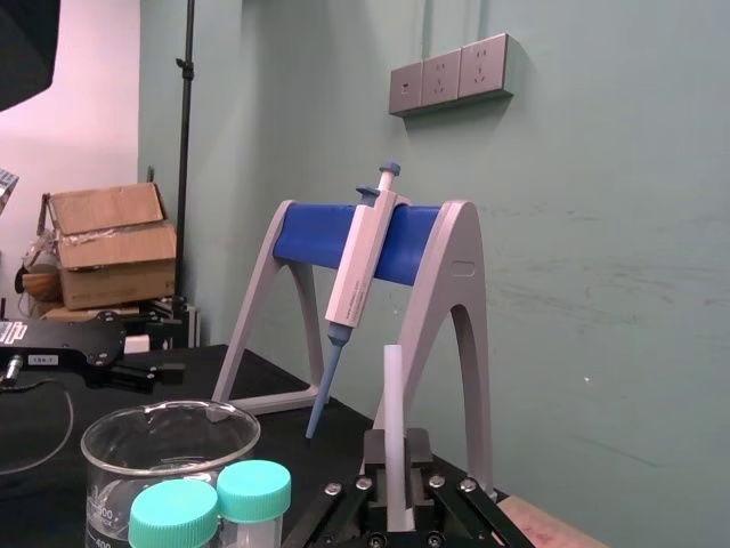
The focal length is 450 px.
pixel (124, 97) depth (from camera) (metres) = 2.346
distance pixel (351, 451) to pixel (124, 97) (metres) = 2.525
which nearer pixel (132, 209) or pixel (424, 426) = pixel (424, 426)
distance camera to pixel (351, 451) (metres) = 0.493
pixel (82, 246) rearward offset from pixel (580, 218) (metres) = 0.939
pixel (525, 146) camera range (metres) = 0.726
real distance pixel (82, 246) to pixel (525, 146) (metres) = 1.555
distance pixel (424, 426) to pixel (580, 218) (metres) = 0.481
